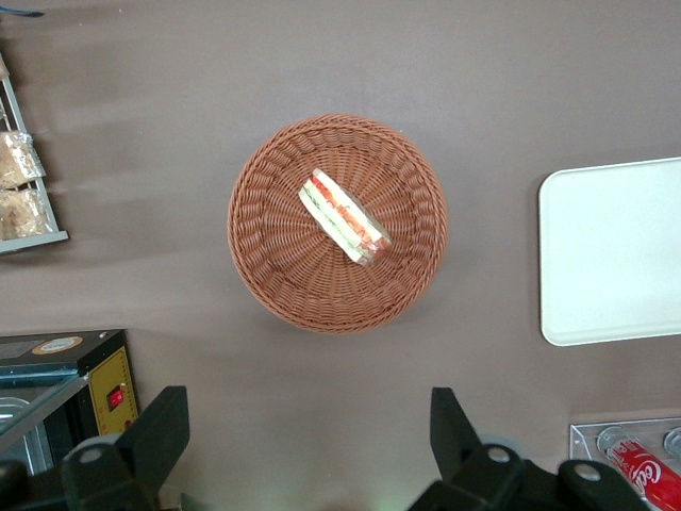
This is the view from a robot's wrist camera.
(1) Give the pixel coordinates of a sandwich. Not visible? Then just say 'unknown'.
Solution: (343,217)
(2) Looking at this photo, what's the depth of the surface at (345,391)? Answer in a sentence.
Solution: It's about 65.6 cm away.
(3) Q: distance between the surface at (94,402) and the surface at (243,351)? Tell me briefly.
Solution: Roughly 20.6 cm.
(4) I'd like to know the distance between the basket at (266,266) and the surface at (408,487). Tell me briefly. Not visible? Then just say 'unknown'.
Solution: About 44.2 cm, straight-line.
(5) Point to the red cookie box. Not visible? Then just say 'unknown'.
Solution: unknown
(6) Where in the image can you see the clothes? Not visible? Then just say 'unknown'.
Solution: unknown
